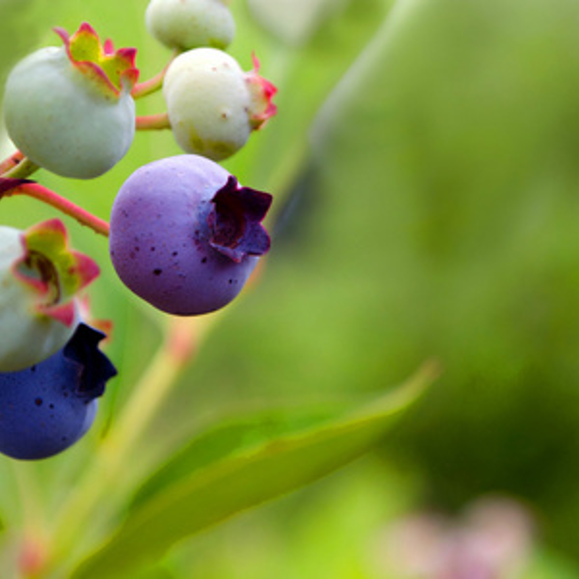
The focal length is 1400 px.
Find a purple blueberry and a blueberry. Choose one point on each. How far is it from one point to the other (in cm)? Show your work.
Purple blueberry: at (186, 234), depth ≈ 12.9 cm
Blueberry: at (12, 294), depth ≈ 11.5 cm
Gap in the image plane ≈ 1.5 cm
Depth gap = 12.9 - 11.5 = 1.4 cm
Distance = sqrt(gap in the image plane^2 + depth gap^2) = sqrt(1.5^2 + 1.4^2) = 2.1 cm
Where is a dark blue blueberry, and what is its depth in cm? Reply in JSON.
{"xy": [39, 398], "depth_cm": 13.8}
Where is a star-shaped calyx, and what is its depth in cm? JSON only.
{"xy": [53, 271], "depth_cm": 11.7}
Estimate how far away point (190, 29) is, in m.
0.15
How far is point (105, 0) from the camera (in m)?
0.20
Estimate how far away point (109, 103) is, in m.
0.12
